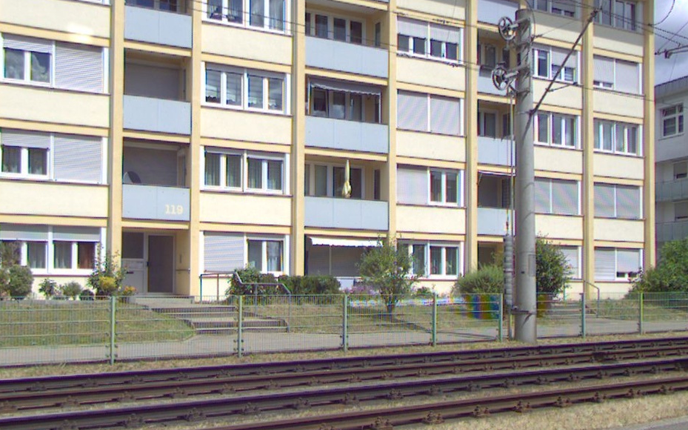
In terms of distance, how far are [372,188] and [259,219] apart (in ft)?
17.6

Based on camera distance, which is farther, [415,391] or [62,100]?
[62,100]

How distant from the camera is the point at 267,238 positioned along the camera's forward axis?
24.7 meters

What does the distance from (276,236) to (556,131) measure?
1372 centimetres

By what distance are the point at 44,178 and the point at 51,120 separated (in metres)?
1.65

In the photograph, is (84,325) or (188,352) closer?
(188,352)

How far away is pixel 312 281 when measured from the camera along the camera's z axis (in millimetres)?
21913

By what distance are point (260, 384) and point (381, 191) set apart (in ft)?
55.3

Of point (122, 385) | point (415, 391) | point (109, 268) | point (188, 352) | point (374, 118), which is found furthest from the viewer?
point (374, 118)

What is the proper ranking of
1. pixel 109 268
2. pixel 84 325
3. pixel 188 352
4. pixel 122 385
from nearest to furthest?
pixel 122 385
pixel 188 352
pixel 84 325
pixel 109 268

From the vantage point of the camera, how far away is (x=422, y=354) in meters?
14.4

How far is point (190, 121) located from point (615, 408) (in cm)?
1712

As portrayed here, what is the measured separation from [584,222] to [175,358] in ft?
76.7

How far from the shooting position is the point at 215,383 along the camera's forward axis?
1008cm

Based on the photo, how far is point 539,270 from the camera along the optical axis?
23669mm

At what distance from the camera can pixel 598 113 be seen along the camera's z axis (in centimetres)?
3319

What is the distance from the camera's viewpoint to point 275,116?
24.6m

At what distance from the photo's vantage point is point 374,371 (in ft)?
38.5

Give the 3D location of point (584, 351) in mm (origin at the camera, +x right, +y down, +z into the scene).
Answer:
(4722, 2615, 15065)

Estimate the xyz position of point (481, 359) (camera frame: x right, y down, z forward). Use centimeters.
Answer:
(241, 247, 1326)

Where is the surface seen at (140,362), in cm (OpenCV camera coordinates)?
(-345, 239, 1190)

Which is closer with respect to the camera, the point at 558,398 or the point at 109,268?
the point at 558,398

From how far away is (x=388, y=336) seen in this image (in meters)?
16.2
